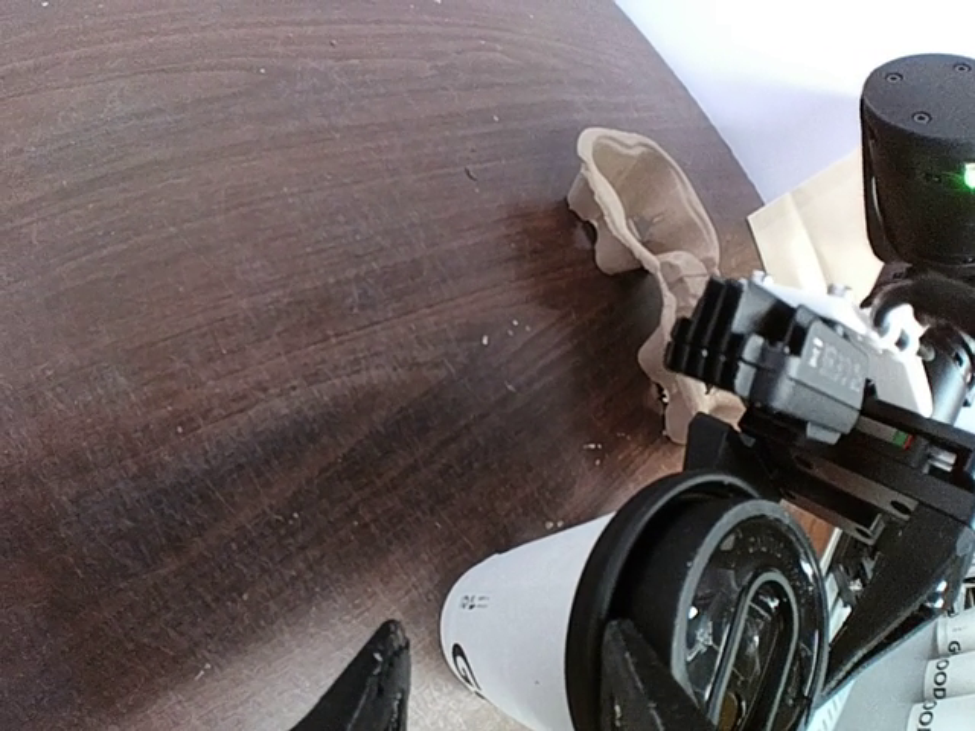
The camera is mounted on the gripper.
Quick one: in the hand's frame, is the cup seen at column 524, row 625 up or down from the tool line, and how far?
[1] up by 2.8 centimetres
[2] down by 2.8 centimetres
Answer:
[2] down by 2.8 centimetres
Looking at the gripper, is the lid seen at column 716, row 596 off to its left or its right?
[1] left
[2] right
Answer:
[2] right
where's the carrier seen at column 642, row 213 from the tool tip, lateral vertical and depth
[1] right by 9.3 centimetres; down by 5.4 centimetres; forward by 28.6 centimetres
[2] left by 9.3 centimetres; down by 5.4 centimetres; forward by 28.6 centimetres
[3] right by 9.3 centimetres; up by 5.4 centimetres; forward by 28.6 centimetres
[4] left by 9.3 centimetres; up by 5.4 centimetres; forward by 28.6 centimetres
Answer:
[3] right by 9.3 centimetres; up by 5.4 centimetres; forward by 28.6 centimetres
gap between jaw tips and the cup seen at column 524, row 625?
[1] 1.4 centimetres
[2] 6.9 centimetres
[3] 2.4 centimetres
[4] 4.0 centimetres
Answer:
[4] 4.0 centimetres
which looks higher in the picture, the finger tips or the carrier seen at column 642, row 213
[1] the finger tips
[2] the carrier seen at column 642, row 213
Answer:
[2] the carrier seen at column 642, row 213
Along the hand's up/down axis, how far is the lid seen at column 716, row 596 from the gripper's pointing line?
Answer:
up by 0.3 centimetres
